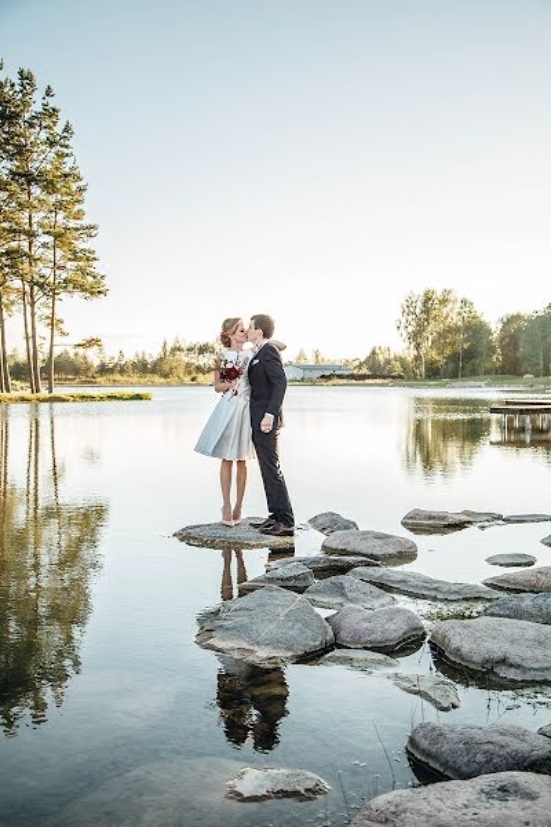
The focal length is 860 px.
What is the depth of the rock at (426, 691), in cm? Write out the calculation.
Edges: (394, 673), (458, 708)
Actual size ≈ 37.3 cm
Size in the image = √((458 - 394)² + (708 - 673)²) = 73 px
Depth = focal length × actual size / size in the image = 860 × 37.3 / 73 = 439.4 cm
